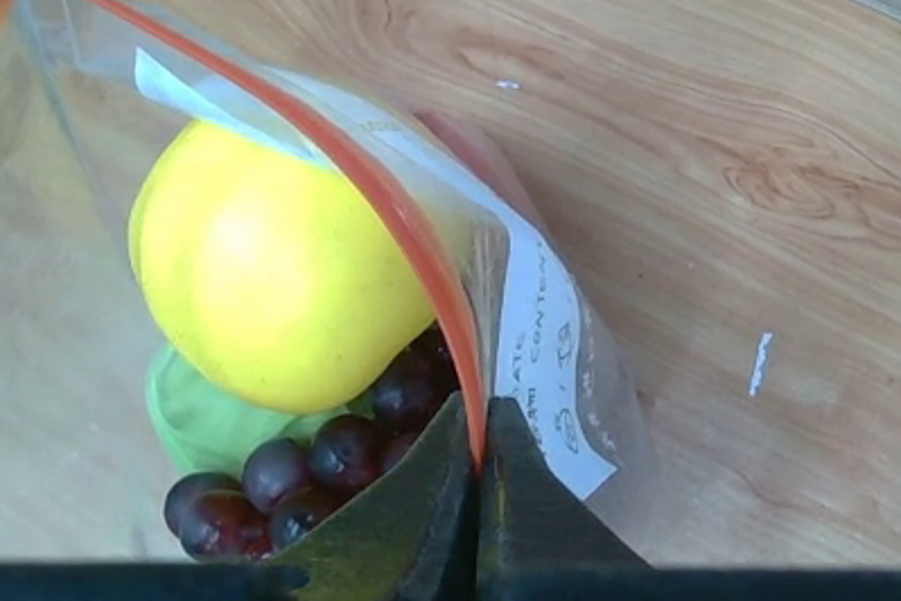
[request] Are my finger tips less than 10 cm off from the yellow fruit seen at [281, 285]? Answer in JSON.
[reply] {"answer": true}
